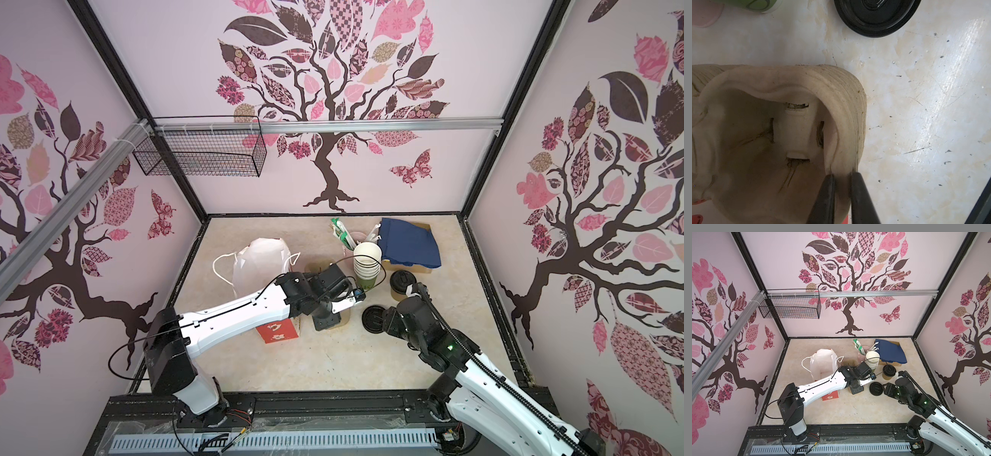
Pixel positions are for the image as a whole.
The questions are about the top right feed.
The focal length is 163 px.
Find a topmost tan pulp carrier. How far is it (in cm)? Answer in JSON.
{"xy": [736, 134], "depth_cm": 12.3}
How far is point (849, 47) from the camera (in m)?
0.21
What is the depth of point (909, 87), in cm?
20.4
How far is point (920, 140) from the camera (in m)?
0.21
